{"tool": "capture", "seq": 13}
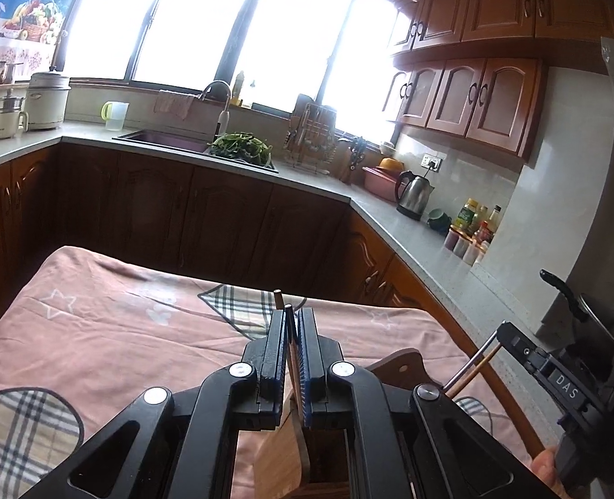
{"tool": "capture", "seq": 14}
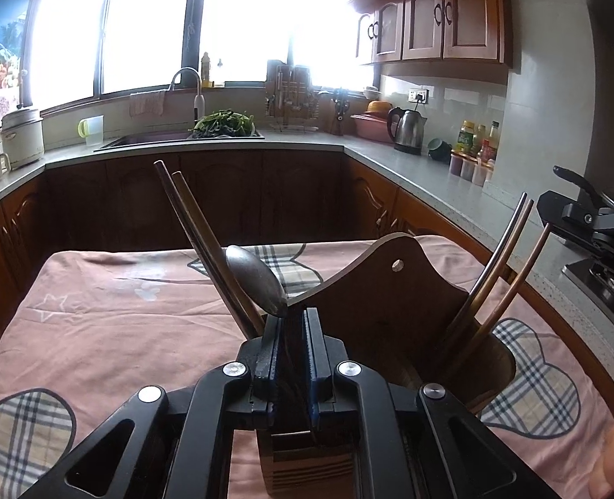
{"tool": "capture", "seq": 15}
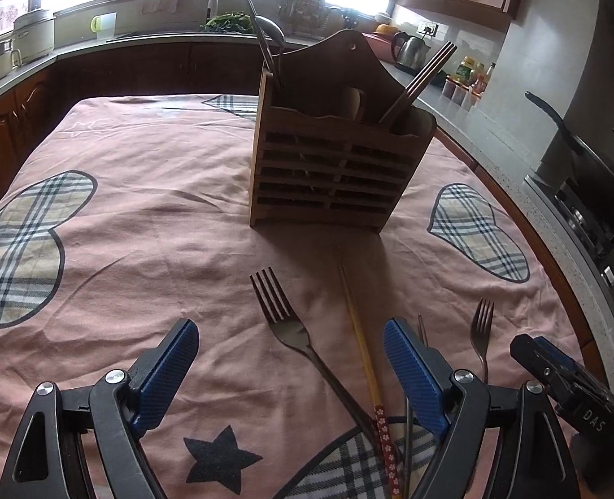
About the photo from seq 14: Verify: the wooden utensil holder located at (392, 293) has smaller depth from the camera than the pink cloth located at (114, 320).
yes
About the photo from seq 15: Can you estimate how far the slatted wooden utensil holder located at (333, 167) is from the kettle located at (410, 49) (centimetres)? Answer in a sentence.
That's roughly 140.9 cm.
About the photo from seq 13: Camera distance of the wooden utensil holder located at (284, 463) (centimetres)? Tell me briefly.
14.5 cm from the camera.
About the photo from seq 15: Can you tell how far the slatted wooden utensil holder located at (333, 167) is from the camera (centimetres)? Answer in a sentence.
It's 22.3 cm away.
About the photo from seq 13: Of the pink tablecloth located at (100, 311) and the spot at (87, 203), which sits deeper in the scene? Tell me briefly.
The spot at (87, 203), by depth.
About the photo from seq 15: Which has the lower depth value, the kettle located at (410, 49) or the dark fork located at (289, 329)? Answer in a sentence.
That's the dark fork.
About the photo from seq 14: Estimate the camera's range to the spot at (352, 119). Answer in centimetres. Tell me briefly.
Estimated at 154.7 cm.
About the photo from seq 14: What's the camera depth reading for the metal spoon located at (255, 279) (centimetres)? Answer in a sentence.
That's 11.1 cm.
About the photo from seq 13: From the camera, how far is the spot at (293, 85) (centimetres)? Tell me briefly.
163.7 cm.
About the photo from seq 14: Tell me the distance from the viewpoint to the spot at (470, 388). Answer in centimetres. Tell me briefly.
Around 13.9 cm.
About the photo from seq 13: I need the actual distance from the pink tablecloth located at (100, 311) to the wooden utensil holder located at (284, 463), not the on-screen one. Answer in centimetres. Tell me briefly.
approx 31.6 cm
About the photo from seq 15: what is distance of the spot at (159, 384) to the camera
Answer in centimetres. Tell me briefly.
About 7.2 cm.
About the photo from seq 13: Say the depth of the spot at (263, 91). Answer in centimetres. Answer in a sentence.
I'd estimate 160.8 cm.
